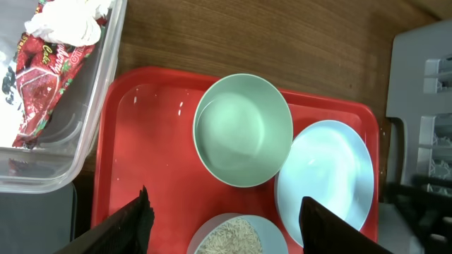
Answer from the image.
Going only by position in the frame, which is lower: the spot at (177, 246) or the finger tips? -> The spot at (177, 246) is lower in the frame.
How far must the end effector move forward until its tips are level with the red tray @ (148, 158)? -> 13.6 cm forward.
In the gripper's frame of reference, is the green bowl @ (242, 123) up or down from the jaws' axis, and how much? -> It's 5.2 cm down in the gripper's frame.
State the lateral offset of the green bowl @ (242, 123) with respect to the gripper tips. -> Best guess: 2.1 cm to the right.
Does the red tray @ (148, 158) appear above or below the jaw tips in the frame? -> In the frame, the red tray @ (148, 158) is above the jaw tips.
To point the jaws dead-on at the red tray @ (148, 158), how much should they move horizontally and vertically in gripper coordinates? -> Shift 8.3 cm to the left and 6.6 cm down.
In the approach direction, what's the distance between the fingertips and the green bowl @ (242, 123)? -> 19.5 cm or so.
